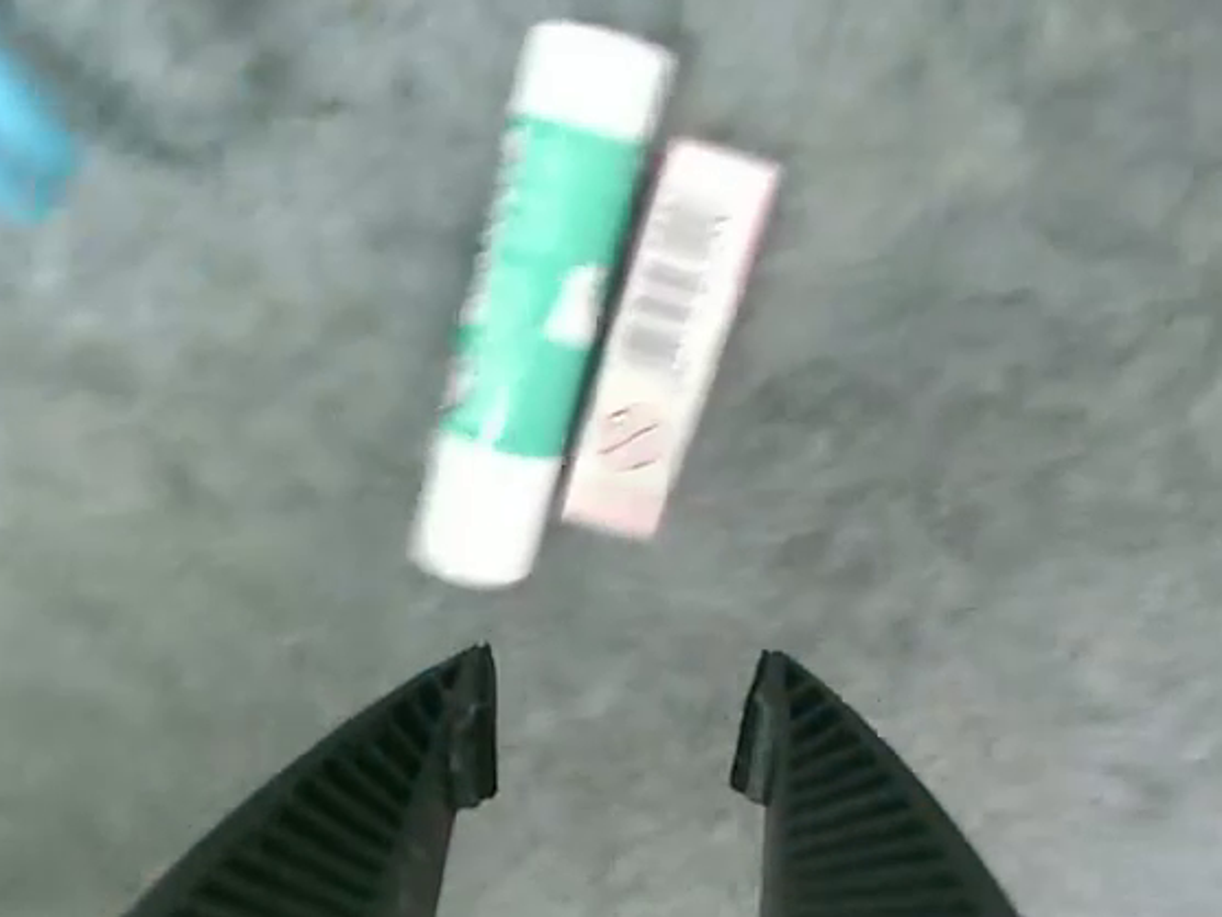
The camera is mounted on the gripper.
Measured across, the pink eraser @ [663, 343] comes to 1.8 centimetres.
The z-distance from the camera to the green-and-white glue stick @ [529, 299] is 15.2 centimetres.
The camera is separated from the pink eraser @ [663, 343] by 15.8 centimetres.
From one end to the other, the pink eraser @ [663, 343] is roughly 6.3 centimetres.
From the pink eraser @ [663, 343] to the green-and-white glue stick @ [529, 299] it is 2.3 centimetres.
